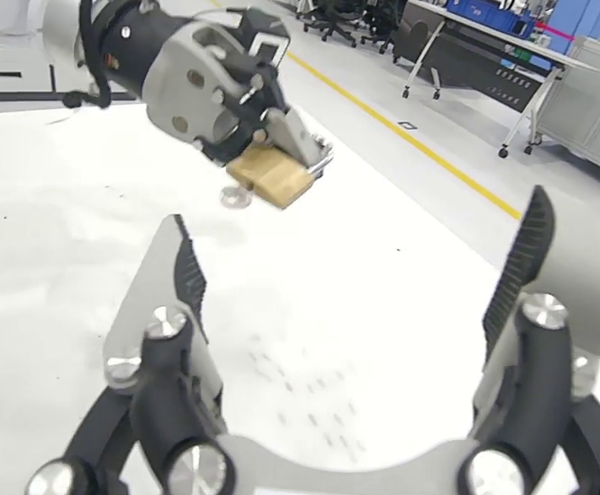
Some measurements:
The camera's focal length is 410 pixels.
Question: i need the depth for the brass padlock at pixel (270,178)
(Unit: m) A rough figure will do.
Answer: around 0.24 m

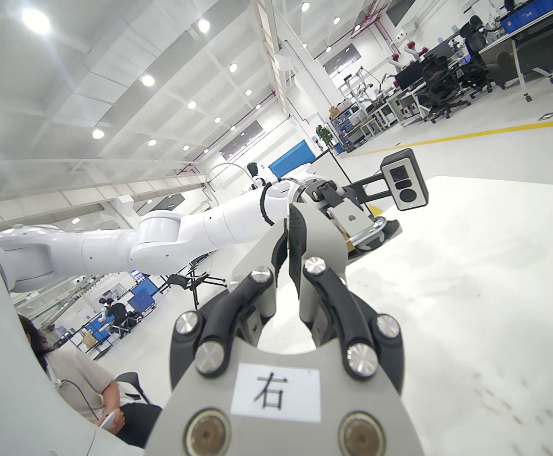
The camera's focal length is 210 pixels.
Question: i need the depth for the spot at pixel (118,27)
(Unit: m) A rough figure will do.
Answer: around 2.34 m

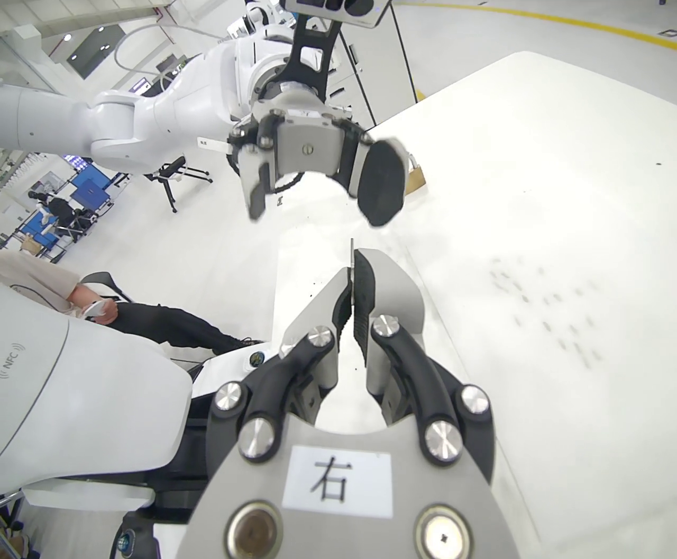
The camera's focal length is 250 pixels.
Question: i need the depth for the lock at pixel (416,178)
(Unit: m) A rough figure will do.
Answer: around 0.38 m

